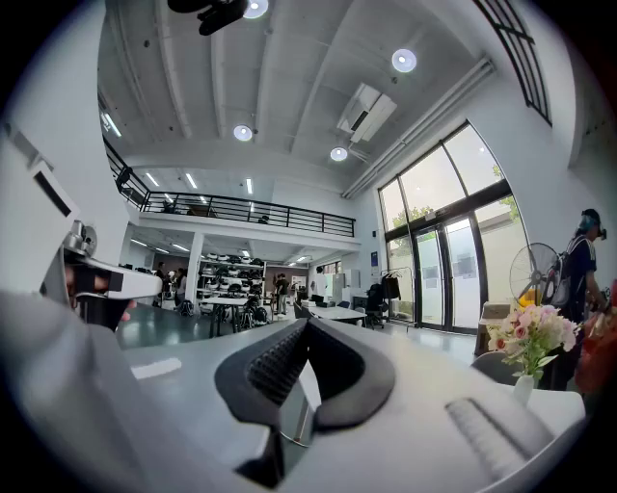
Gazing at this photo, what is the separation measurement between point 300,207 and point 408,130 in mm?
3957

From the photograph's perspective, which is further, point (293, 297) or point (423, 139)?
point (293, 297)

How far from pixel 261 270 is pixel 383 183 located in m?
4.836

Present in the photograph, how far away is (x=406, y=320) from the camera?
3.173 meters

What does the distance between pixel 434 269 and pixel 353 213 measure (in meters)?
3.600

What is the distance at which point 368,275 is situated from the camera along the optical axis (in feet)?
14.506

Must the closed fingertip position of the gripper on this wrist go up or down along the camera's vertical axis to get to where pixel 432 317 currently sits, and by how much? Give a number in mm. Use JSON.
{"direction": "down", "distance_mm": 1572}

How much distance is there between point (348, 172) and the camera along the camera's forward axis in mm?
5527

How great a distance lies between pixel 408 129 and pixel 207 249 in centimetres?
827.6

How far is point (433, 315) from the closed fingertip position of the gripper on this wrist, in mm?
4011

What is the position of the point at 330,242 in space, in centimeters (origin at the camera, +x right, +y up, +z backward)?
(70.6, 12.5, -466.9)

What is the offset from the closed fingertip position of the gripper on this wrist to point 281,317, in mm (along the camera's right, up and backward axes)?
(-802, -2135, -4049)

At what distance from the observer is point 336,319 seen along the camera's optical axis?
1.558 metres

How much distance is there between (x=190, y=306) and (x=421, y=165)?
7.104 m

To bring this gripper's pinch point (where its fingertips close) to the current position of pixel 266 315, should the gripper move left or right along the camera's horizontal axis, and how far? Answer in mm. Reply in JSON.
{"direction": "left", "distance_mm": 1018}

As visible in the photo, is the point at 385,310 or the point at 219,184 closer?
the point at 385,310

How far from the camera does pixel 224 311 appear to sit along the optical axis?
3047 mm

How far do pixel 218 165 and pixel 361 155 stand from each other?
4851 millimetres

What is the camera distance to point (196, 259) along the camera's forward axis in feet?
10.852

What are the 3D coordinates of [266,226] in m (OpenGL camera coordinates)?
(-1.192, 0.550, -4.029)

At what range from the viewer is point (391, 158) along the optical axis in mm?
3571

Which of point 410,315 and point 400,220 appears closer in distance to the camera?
point 410,315

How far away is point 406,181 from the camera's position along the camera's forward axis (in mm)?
3623

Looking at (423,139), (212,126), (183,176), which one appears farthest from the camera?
(183,176)

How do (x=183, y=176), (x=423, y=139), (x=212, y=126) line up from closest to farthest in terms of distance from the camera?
(x=423, y=139), (x=212, y=126), (x=183, y=176)

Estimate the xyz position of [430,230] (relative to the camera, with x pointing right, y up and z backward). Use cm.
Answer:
(294.6, 37.3, -289.8)

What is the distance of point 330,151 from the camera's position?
4643 mm
